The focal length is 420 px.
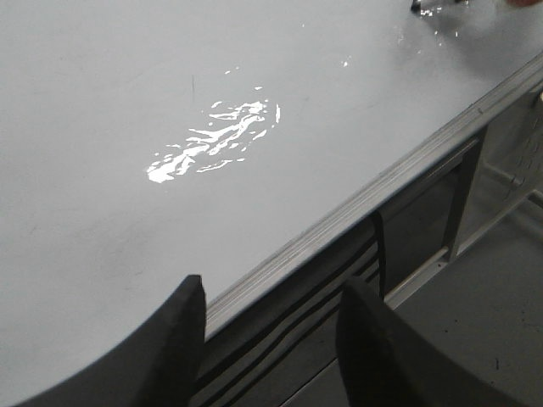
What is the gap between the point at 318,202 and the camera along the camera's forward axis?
0.307 meters

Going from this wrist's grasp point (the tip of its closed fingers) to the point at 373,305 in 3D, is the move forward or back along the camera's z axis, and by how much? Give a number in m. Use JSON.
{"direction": "back", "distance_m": 0.021}

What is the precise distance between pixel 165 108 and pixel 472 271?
109.0cm

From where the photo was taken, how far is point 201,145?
0.272m

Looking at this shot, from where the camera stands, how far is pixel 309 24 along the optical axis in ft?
0.954

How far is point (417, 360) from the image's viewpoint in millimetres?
75

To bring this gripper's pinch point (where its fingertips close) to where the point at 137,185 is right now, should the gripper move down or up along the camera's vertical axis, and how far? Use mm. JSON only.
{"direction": "up", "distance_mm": 34}

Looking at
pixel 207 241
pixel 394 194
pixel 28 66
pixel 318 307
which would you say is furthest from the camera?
pixel 318 307

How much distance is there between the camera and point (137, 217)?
26.2 cm

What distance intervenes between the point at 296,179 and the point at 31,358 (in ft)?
0.652

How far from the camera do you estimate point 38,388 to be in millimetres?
254

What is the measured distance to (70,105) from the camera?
242mm

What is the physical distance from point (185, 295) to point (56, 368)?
21.1cm

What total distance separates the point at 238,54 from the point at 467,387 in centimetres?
24.5

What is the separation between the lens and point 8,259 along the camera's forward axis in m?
0.241

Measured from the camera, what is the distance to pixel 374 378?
8.4 cm

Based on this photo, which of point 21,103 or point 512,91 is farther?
point 512,91

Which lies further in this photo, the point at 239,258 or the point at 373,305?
the point at 239,258

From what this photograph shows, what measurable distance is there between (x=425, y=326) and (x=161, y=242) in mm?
968

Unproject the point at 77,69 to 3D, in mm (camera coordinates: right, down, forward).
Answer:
(-111, -67, 241)

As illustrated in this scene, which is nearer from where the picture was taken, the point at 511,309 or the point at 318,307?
the point at 318,307

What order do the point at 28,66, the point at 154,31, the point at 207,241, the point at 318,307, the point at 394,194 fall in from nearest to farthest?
1. the point at 28,66
2. the point at 154,31
3. the point at 207,241
4. the point at 394,194
5. the point at 318,307

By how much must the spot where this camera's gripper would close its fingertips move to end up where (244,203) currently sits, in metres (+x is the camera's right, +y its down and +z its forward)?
(-0.018, -0.021, 0.171)

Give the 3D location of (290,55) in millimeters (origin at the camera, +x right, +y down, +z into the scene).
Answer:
(13, -90, 288)

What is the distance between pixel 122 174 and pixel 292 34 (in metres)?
0.146

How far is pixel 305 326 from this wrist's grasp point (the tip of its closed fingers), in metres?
0.380

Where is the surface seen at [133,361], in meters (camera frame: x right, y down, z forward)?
(-0.024, 0.030, 0.072)
